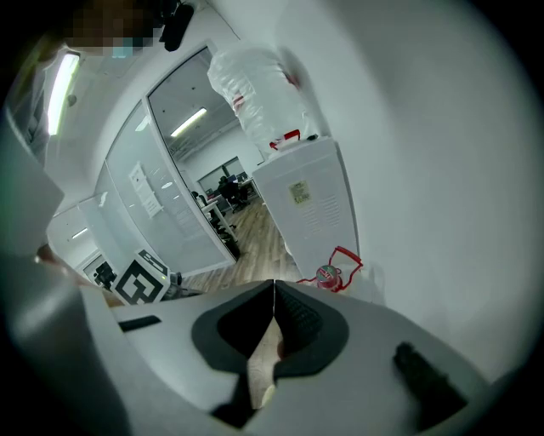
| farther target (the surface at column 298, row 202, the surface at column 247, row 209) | the surface at column 247, row 209 |
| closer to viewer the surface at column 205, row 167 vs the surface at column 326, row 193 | the surface at column 326, row 193 |
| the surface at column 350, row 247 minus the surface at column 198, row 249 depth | -98.3 cm |
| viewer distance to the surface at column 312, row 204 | 41.9 cm |
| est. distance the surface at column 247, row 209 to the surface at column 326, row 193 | 346.1 cm |
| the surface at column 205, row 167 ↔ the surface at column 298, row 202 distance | 420.6 cm |
